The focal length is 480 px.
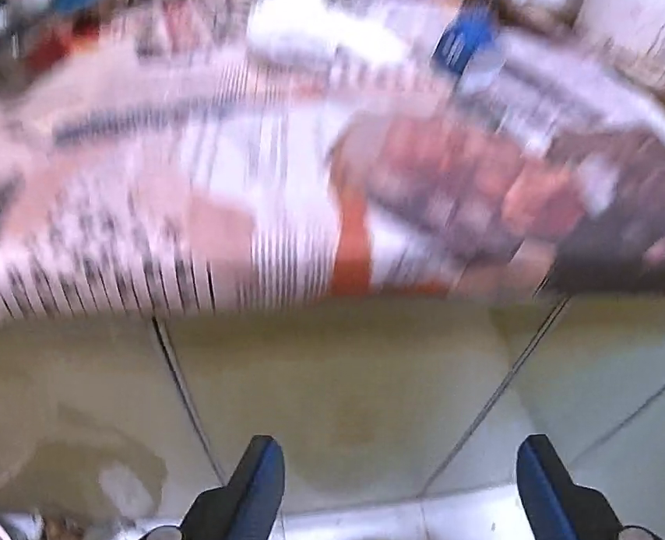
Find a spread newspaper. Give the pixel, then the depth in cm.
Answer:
(276,197), 30.4 cm

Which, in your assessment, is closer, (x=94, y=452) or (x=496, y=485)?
(x=94, y=452)

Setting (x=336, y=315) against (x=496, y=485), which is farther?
(x=496, y=485)

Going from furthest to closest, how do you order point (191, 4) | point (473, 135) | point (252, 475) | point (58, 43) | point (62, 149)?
point (191, 4)
point (58, 43)
point (473, 135)
point (62, 149)
point (252, 475)

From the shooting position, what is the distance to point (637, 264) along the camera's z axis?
311mm

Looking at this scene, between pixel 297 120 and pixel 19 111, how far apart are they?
0.937ft

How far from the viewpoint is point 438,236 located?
0.291m

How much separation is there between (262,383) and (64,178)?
9.39 inches

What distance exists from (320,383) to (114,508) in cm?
55.0

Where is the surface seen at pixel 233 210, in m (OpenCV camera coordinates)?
(-0.061, -0.037, 0.293)

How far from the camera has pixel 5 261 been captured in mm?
254

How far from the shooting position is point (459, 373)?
0.443m

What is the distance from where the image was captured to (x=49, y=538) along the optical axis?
727mm

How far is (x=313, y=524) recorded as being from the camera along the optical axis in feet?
2.783

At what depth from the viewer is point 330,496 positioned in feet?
2.458

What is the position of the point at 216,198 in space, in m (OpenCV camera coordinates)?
(-0.074, -0.046, 0.299)

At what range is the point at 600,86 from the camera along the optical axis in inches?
21.02

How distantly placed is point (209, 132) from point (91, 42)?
0.311 metres
